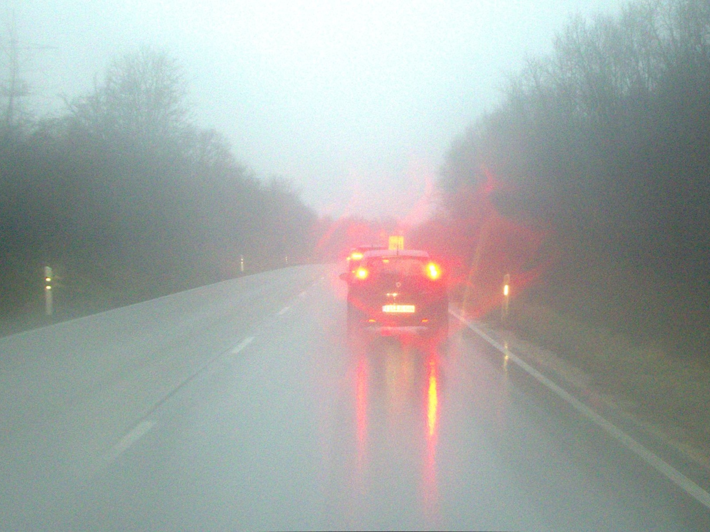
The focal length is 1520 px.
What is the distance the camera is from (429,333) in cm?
2384

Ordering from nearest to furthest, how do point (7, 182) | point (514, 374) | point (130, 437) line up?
point (130, 437) → point (514, 374) → point (7, 182)

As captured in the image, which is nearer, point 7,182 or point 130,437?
point 130,437

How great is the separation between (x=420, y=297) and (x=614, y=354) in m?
3.76

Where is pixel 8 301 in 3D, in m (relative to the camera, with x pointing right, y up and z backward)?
(-7.96, -0.81, -35.05)

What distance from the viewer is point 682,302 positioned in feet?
112

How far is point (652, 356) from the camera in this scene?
22241mm

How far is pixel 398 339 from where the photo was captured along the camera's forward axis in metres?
23.8

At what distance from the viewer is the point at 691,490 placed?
983 centimetres

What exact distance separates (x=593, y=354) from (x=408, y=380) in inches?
144

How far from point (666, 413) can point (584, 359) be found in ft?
24.1

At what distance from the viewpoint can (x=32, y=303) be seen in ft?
101

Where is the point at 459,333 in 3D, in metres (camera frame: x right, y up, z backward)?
(1.64, -1.05, -23.81)

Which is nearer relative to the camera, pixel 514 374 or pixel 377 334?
pixel 377 334

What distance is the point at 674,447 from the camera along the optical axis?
11954mm

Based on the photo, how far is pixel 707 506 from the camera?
29.7 feet

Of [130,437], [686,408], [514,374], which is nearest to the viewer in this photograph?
[130,437]

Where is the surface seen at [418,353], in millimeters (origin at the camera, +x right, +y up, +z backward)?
(996, -1368, -23876)

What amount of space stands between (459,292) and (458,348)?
0.86 metres

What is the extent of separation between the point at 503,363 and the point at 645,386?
14.7 m

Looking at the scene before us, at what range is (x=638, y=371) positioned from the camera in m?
18.5

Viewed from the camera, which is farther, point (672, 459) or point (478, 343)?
point (478, 343)

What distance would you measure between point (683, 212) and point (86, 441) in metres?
23.6
